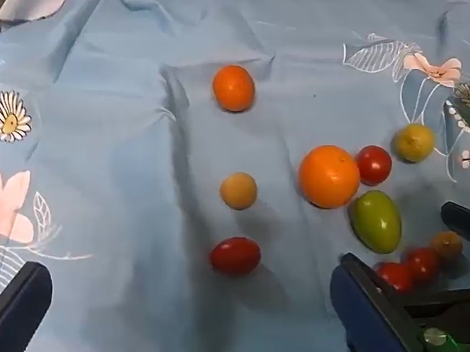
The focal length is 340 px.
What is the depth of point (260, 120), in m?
0.304
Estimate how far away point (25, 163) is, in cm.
27.1
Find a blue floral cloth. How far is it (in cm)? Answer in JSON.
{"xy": [77, 144], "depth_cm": 28.5}
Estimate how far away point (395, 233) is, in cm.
19.5
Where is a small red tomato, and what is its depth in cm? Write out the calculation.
Pixel: (238, 255)
Edge pixels: (210, 256), (260, 256)
Apparent size = 260 − 210 = 50 px
Real size ≈ 3.2 cm
Distance from the camera = focal length × real size ÷ apparent size = 340 × 3.2 ÷ 50 = 21.8 cm
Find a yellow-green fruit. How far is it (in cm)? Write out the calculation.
Pixel: (238, 189)
Edge pixels: (222, 199), (255, 183)
Apparent size = √((255 − 222)² + (199 − 183)²) = 37 px
Real size ≈ 2.6 cm
Distance from the camera = focal length × real size ÷ apparent size = 340 × 2.6 ÷ 37 = 23.9 cm
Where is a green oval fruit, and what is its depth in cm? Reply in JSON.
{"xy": [374, 216], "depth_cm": 20.1}
